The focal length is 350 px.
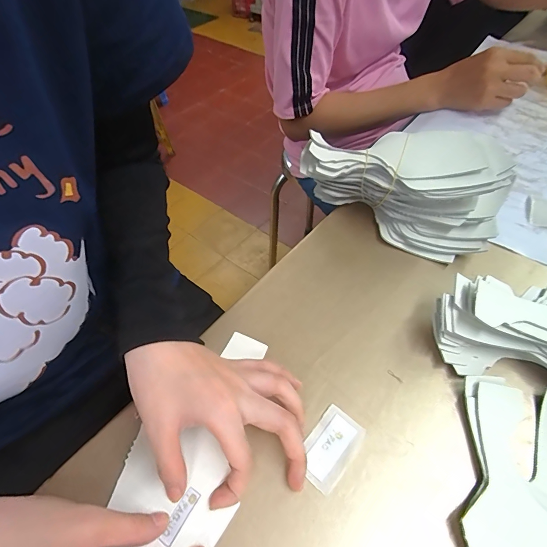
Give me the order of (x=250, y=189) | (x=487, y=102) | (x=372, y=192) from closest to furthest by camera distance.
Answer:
(x=372, y=192) < (x=487, y=102) < (x=250, y=189)

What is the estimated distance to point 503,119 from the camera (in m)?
0.50

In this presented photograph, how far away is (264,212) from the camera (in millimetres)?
1437

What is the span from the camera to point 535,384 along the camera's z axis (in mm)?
280

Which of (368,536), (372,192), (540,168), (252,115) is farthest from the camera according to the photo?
(252,115)

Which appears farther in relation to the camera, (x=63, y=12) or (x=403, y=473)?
(x=403, y=473)

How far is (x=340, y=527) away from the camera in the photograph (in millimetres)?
235

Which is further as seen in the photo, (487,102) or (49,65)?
(487,102)

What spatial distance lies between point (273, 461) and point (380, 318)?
0.523 feet

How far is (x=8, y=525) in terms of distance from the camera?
0.605 feet

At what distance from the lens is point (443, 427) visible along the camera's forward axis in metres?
0.27

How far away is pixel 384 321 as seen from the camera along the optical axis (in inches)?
13.02

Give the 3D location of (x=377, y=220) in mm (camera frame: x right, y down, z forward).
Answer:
(120, -62, 401)

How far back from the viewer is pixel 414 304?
1.115ft

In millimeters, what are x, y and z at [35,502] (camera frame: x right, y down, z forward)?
(-136, 131, 198)

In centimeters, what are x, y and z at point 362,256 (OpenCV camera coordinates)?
(9.8, -1.9, 38.4)

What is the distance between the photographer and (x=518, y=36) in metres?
0.65

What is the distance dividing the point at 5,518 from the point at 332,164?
1.245 ft

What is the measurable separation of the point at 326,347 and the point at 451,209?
193 millimetres

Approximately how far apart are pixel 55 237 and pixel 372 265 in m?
0.29

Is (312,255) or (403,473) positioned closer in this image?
(403,473)

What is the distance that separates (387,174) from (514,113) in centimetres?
31.1

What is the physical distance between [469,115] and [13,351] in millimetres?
616
